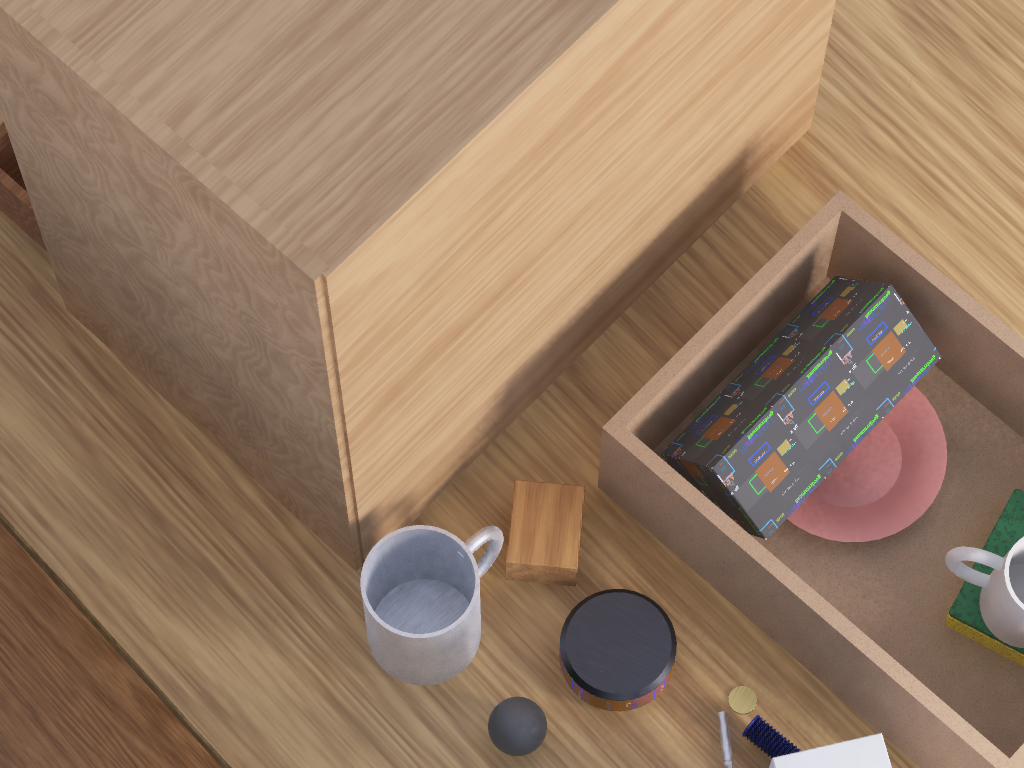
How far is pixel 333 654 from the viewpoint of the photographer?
2.227 m

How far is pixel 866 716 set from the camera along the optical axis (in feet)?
7.215

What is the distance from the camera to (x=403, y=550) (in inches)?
85.79

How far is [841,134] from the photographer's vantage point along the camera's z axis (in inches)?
94.18

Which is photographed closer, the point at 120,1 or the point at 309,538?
the point at 120,1

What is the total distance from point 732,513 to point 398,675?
271mm

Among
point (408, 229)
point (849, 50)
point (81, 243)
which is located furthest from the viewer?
point (849, 50)

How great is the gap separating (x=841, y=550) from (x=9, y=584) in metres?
1.102

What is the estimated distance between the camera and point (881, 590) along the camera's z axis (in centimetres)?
224.3

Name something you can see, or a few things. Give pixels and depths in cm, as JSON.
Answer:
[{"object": "mug", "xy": [996, 588], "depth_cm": 214.8}, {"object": "coin", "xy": [742, 700], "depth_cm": 221.1}]

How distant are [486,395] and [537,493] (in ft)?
0.293

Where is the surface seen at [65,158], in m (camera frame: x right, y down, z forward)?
(-0.294, -0.149, 1.995)

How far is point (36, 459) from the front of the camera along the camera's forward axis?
7.499 ft

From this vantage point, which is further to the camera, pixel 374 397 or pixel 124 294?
pixel 124 294

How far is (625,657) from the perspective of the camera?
7.182 ft

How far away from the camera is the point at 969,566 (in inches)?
88.58

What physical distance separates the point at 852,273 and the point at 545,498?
29.7 cm

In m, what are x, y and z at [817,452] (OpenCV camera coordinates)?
(0.221, 0.050, 2.194)
